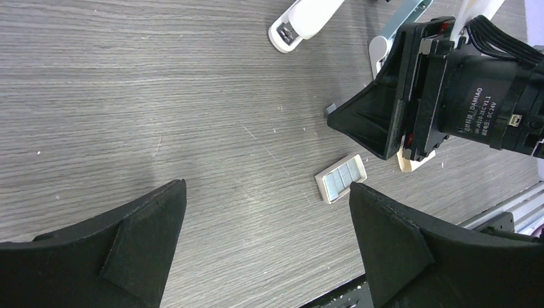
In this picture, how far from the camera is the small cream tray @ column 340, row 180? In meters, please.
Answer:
0.289 m, roughly.
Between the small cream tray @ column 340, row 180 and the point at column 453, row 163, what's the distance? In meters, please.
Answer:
They're about 0.242 m apart.
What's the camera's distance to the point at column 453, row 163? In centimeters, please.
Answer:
The camera is 41.7 cm from the point at column 453, row 163.
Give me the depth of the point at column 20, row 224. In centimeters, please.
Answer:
Roughly 16.8 cm.
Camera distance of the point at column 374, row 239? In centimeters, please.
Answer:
Roughly 11.4 cm from the viewpoint.
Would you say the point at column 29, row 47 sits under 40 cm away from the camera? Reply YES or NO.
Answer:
YES.
